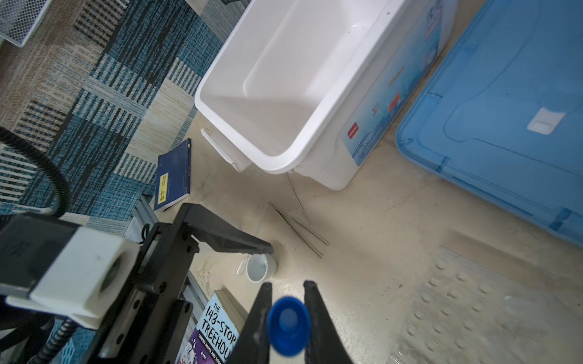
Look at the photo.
### Can you tell how far point (168,348) is from the camera?
Approx. 0.17 metres

### How far into the scene is point (483,15), counting from the camera?
Approx. 0.28 metres

### Identify the one closer to the camera: point (311,237) or point (243,343).
Point (243,343)

### What depth would a depth sensor at the camera report for point (380,292)?
Approx. 0.26 metres

### Is point (356,13) at a shallower depth than point (403,146)? Answer yes or no.
No

